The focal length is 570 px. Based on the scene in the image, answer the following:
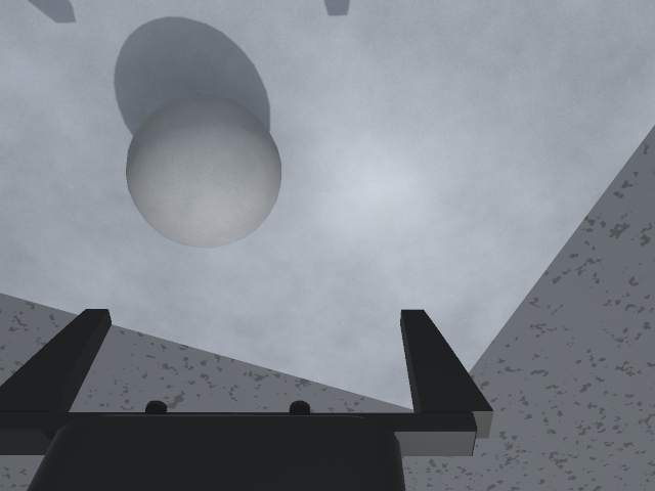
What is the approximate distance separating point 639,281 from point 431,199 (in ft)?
0.46

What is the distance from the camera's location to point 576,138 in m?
0.28

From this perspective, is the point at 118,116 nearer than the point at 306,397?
Yes

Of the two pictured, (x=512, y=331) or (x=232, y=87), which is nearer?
(x=232, y=87)

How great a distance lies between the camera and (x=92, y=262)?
1.029 ft

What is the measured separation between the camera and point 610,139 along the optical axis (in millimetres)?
284

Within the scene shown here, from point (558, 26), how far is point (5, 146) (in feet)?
0.87

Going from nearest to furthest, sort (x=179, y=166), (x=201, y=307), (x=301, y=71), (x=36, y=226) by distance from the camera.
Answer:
1. (x=179, y=166)
2. (x=301, y=71)
3. (x=36, y=226)
4. (x=201, y=307)

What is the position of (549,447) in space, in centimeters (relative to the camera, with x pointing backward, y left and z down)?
(-40.9, -15.9, 14.5)

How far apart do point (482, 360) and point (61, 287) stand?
0.844 ft

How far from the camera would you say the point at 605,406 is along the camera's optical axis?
387mm

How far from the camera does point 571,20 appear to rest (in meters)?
0.25

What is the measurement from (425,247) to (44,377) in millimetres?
210

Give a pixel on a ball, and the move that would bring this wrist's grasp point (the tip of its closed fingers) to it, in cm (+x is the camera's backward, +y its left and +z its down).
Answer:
(204, 171), offset (-3.4, 2.4, -5.1)

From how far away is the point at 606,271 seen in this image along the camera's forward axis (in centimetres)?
32.7

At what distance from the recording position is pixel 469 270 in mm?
324

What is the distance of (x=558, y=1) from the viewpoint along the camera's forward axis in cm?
24.8

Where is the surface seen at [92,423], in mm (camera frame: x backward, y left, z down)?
(-126, 52, 40)
